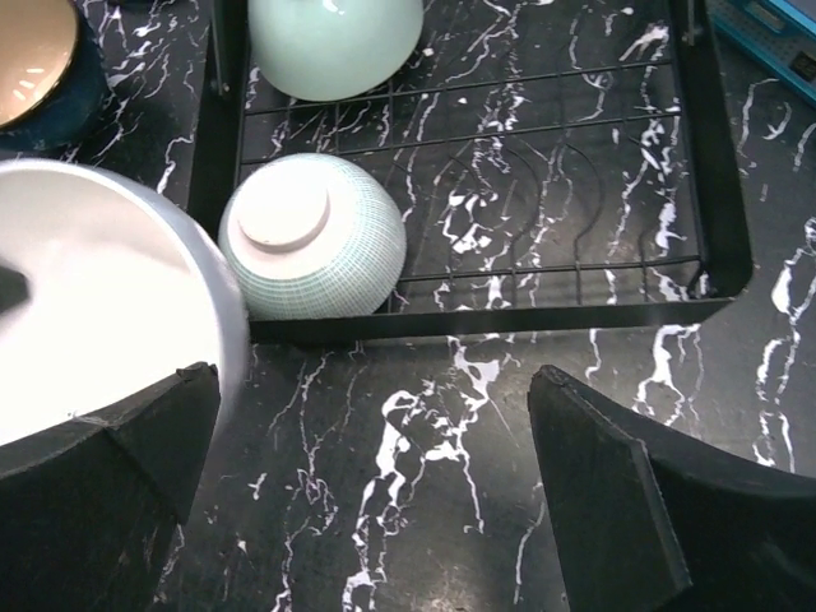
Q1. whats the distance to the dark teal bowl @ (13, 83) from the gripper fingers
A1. 370 mm in a straight line.

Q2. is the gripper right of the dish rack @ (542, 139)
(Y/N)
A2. N

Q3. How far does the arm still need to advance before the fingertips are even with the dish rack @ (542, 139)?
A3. 231 mm.

